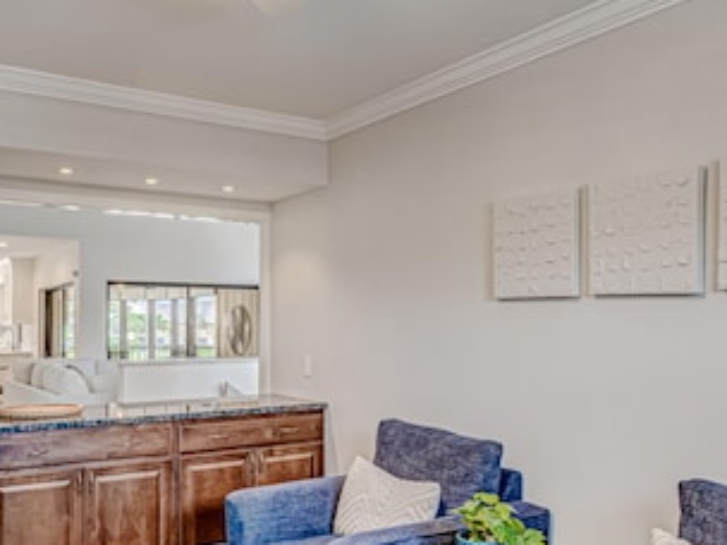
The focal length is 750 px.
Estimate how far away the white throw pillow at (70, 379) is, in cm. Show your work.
Edges: (42, 376), (91, 390)
Real size ≈ 34.1 cm
Apparent size = √((91 − 42)² + (390 − 376)²) = 51 px
Distance from the camera = focal length × real size / apparent size = 750 × 34.1 / 51 = 501.5 cm
